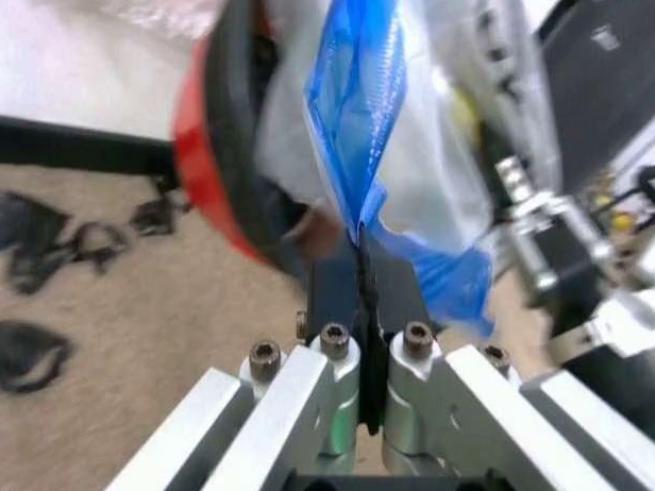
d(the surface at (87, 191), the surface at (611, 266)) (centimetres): 55.6
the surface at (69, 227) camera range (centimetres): 41.4
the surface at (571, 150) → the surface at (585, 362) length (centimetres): 57.5
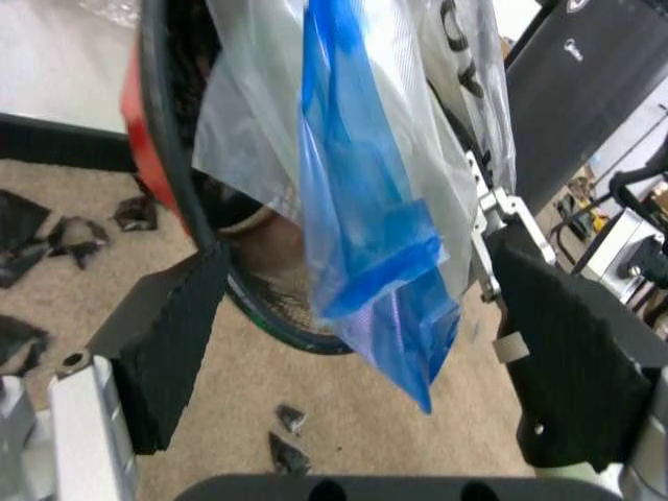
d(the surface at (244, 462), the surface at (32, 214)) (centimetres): 34.2
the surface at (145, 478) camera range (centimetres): 35.0
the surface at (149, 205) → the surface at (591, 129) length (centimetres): 80.4
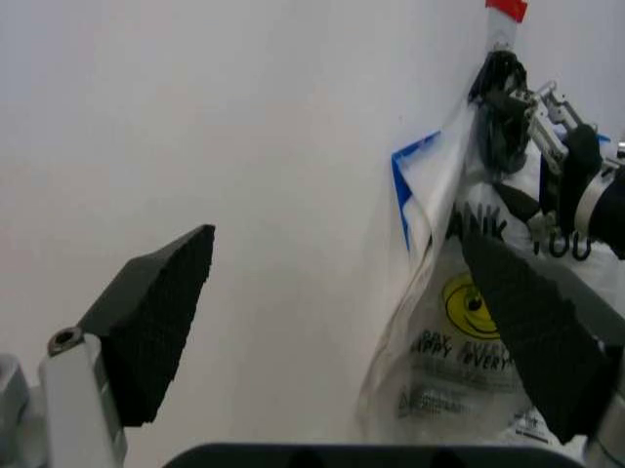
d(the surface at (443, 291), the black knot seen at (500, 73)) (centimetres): 22.9
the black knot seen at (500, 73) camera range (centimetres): 41.5
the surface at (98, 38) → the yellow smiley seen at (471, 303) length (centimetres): 55.0
